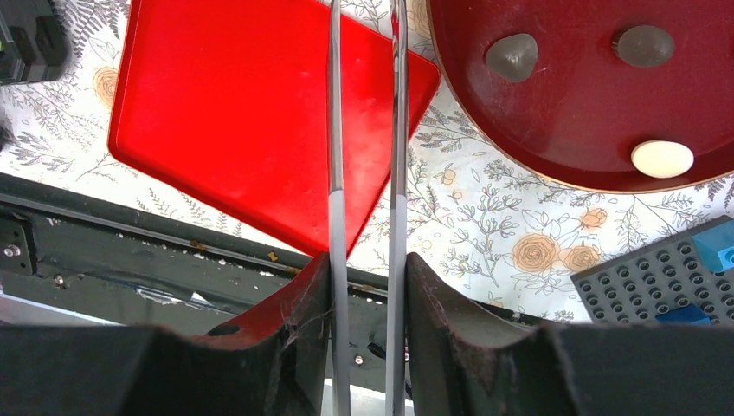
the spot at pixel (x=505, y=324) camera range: 8 cm
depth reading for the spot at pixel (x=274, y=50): 30 cm
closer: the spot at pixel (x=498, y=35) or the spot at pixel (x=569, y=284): the spot at pixel (x=498, y=35)
